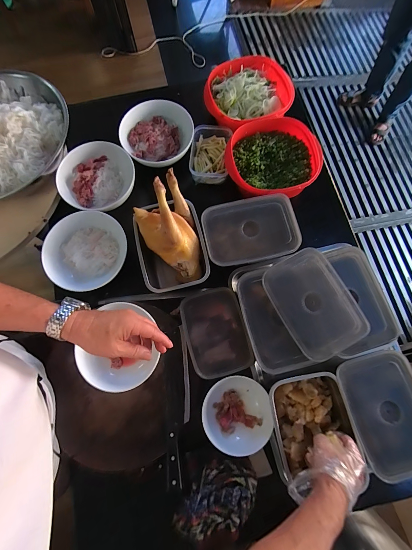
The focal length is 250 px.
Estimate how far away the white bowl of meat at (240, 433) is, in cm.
54.6
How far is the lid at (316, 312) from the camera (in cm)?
53.0
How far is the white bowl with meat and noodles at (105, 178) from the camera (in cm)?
68.8
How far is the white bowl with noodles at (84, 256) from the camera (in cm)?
63.8
